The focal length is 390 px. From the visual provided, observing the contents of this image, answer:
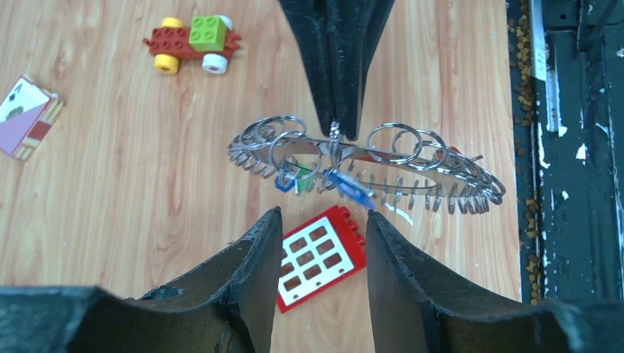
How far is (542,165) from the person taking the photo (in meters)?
0.365

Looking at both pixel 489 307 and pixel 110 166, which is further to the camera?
pixel 110 166

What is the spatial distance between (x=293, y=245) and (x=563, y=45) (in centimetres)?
33.6

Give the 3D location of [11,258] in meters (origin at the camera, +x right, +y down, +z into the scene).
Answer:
(-0.367, 0.100, 0.487)

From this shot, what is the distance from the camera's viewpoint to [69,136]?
1.642 feet

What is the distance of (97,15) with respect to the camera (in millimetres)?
528

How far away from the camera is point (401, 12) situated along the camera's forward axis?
0.427 meters

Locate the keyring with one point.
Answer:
(362, 167)

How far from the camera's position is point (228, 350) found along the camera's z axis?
0.067m

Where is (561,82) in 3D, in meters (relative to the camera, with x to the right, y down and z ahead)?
(0.248, -0.093, 0.374)

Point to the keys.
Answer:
(349, 189)

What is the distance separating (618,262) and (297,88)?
354 millimetres

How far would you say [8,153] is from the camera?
492mm

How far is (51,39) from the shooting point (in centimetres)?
53.9

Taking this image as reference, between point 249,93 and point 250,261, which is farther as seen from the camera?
point 249,93

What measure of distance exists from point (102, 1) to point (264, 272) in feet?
1.873

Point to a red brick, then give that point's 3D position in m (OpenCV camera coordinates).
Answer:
(318, 259), at (0.006, 0.077, 0.365)

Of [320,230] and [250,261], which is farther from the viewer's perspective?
[320,230]

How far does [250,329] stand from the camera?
8.5cm

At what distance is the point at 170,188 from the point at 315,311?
21.5 cm
